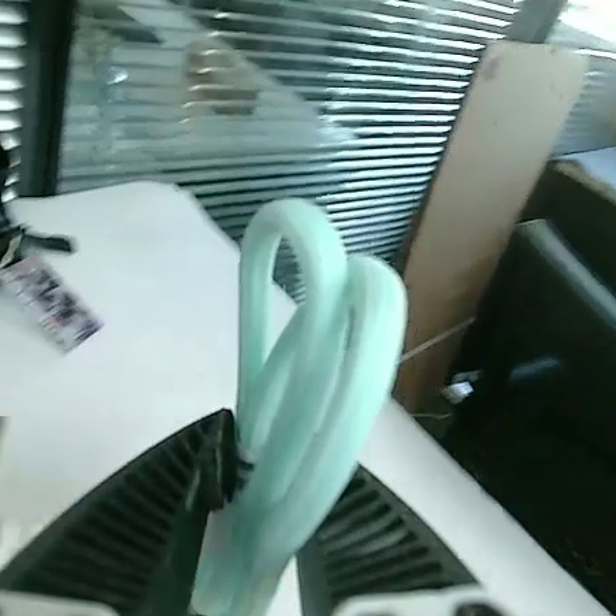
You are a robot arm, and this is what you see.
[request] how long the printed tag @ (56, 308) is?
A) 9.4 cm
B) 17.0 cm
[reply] A
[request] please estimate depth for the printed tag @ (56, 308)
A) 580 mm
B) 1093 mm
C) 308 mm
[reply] A
